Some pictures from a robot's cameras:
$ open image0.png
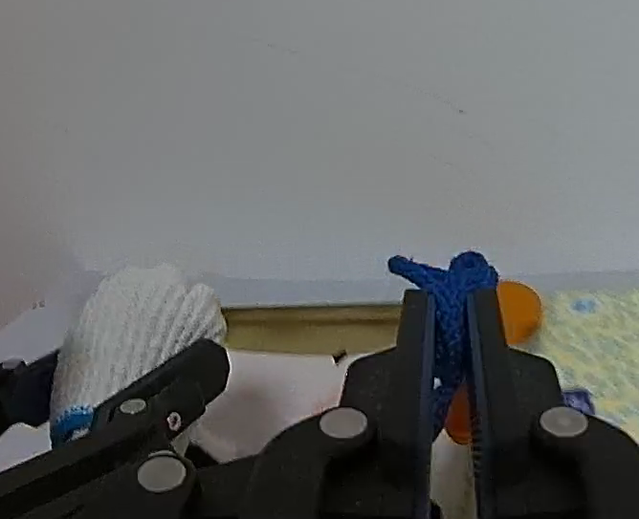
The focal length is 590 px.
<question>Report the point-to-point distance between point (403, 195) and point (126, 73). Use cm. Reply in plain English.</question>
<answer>The distance from point (403, 195) to point (126, 73) is 25.0 centimeters.</answer>
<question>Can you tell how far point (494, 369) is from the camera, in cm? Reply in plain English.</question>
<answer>Point (494, 369) appears at a camera distance of 9.6 centimeters.</answer>
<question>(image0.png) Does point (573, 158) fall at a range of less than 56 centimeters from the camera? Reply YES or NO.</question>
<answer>YES</answer>
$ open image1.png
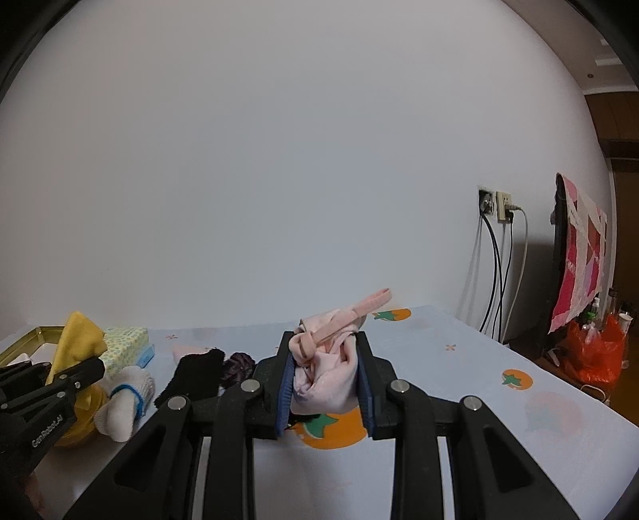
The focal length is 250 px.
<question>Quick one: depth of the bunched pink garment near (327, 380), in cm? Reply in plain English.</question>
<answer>Looking through the camera, the bunched pink garment near (327, 380) is about 9.0 centimeters away.</answer>
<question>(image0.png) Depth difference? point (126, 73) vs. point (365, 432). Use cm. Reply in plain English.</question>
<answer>Along the depth axis, point (126, 73) lies beyond point (365, 432) by 37.9 centimeters.</answer>
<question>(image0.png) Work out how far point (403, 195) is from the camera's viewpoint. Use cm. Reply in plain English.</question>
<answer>The distance from the camera to point (403, 195) is 42.4 centimeters.</answer>
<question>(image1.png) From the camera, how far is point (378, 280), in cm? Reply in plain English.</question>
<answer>Looking through the camera, point (378, 280) is about 52.2 centimeters away.</answer>
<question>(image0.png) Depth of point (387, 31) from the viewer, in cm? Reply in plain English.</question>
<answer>Point (387, 31) has a depth from the camera of 36.8 centimeters.</answer>
